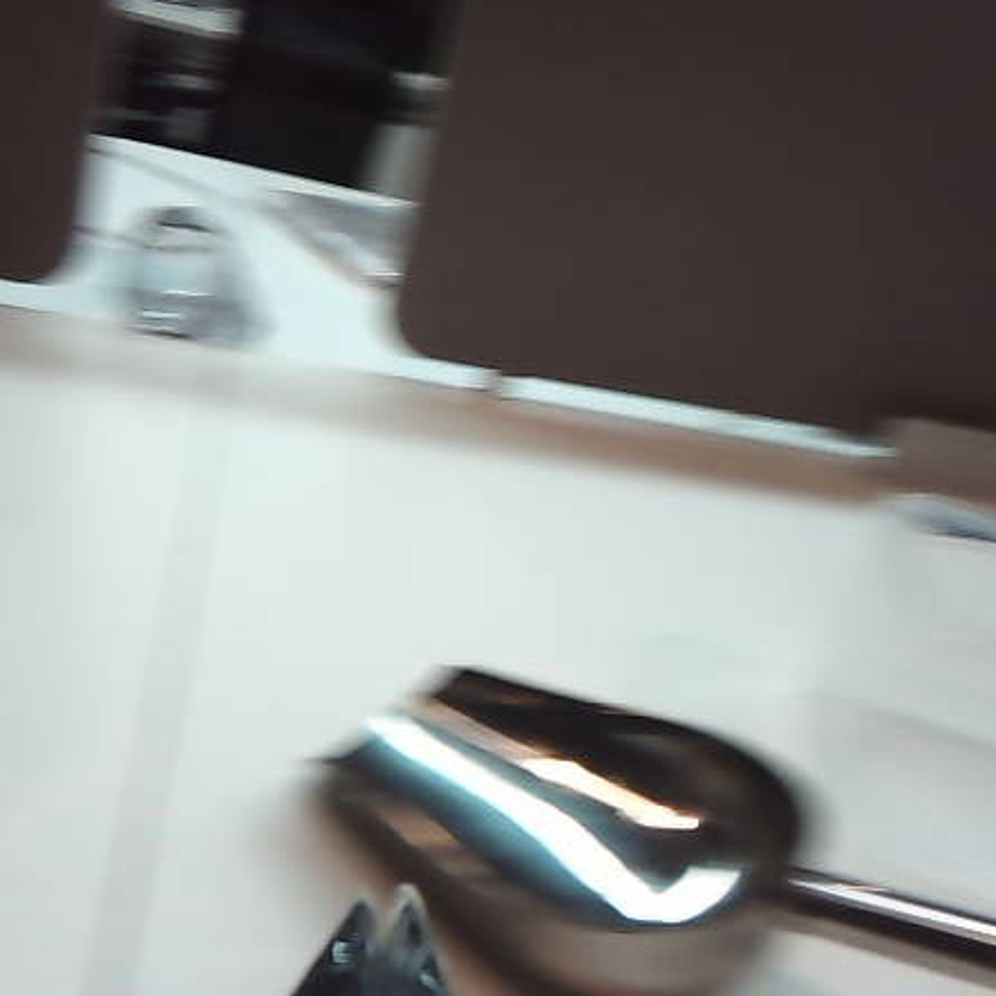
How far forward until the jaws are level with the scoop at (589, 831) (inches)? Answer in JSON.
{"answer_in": 2.9}
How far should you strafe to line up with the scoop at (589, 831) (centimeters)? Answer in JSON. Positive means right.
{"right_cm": 4.8}
